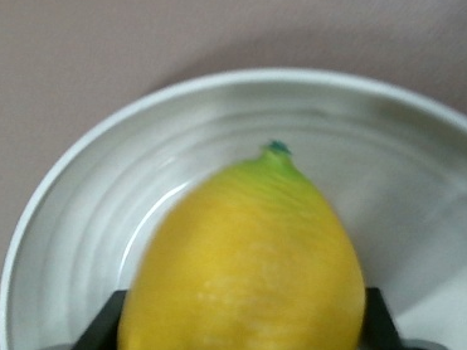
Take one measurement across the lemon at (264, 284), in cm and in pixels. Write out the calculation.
Physical size ~ 5.8 cm
Endpoints: (132, 284), (363, 284)
Size in pixels = 363 - 132 = 231 px
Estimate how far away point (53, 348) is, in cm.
16.2
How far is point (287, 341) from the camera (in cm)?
10.6
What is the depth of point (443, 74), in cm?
14.9
